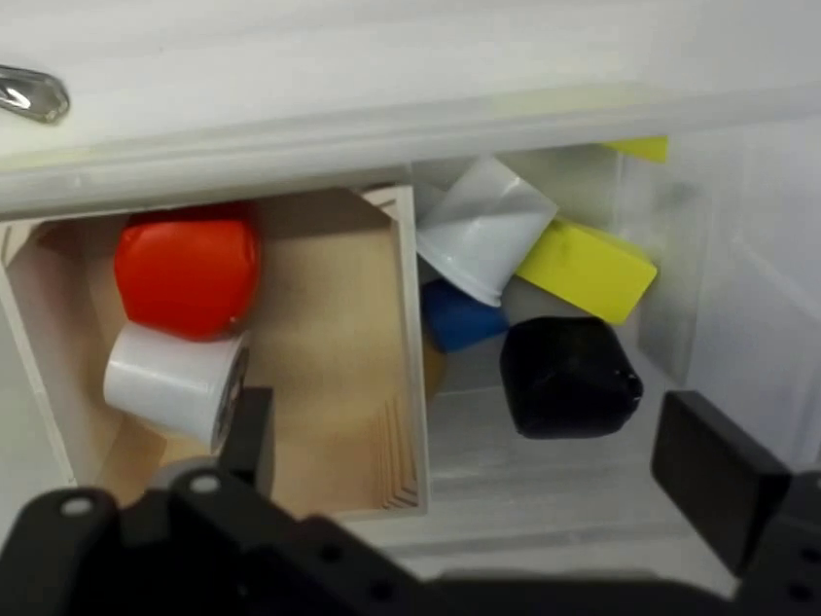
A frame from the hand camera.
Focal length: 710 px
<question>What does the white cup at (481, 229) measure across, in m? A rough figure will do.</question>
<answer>My estimate is 0.04 m.</answer>
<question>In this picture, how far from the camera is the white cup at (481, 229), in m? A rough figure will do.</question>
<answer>Roughly 0.27 m.</answer>
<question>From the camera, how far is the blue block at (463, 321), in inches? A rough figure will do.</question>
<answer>It's about 12 in away.</answer>
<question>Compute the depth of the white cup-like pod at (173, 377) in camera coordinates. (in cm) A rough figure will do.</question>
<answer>Approximately 26 cm.</answer>
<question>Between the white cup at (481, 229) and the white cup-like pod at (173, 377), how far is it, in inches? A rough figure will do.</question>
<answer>Straight line: 5 in.</answer>
